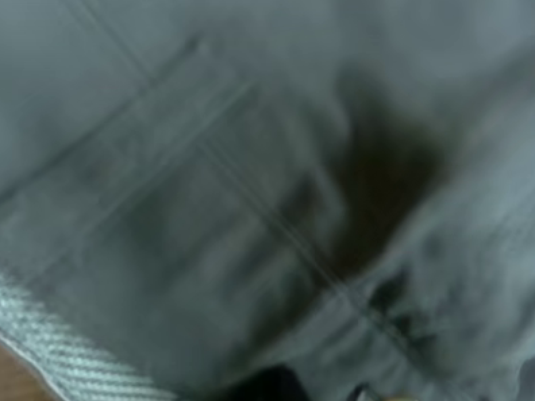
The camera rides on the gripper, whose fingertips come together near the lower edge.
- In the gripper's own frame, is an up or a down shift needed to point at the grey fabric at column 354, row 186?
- It's up.
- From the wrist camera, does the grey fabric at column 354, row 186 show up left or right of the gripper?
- Pretty sure it's right.
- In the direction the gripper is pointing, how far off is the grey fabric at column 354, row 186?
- I'd say 2.3 centimeters.
